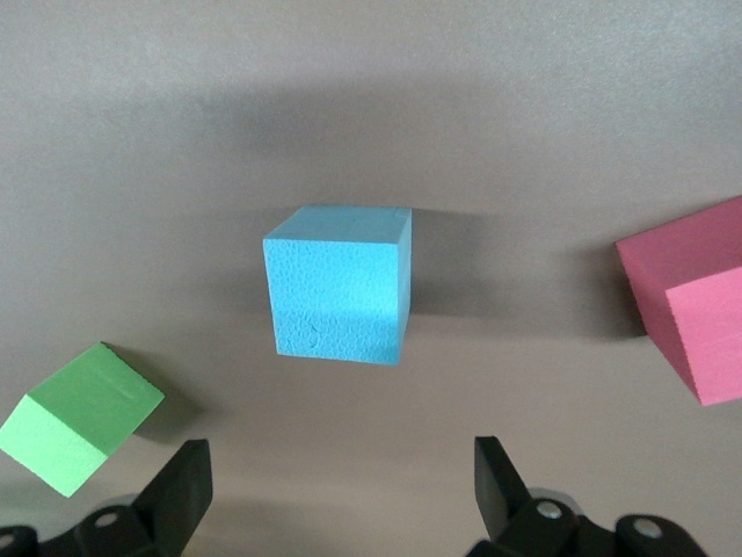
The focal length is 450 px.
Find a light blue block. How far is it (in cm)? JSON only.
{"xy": [341, 284], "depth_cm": 18.9}
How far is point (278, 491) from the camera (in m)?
0.342
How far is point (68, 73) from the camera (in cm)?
23.5
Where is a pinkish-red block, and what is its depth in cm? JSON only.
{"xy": [696, 315], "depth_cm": 17.3}
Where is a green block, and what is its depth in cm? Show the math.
Pixel: (80, 419)
Endpoints: (42, 383), (114, 452)
Span in pixels = √((114 - 42)² + (452 - 383)²) = 100 px
Real span ≈ 6.0 cm
Depth = focal length × real span / span in pixels = 450 × 6.0 / 100 = 27.0 cm
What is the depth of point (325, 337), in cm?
20.2
